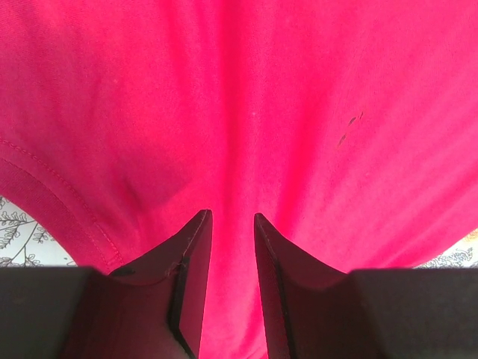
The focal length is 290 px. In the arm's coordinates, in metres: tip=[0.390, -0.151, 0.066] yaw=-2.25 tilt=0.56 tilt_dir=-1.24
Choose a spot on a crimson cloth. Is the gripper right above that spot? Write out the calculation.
Crimson cloth: at (321, 116)
Going straight down, the gripper lands at: (207, 181)
Gap right in the picture ≈ 0.076 m
Gap up in the picture ≈ 0.040 m
Picture right, in the arm's axes = (cos(yaw), sin(yaw)) = (cos(-2.25), sin(-2.25)) = (-0.628, -0.778)
Picture up, in the arm's axes = (-sin(yaw), cos(yaw)) = (0.778, -0.628)
Move = gap right · picture right + gap up · picture up = 0.076 · (-0.628, -0.778) + 0.040 · (0.778, -0.628) = (-0.017, -0.084) m
Target = tip + move = (0.390, -0.151) + (-0.017, -0.084) = (0.373, -0.235) m
Length of the move = √((-0.017)² + (-0.084)²) = 0.086 m
Lined up (within 0.02 m)? 0.086 ≥ 0.02, so no
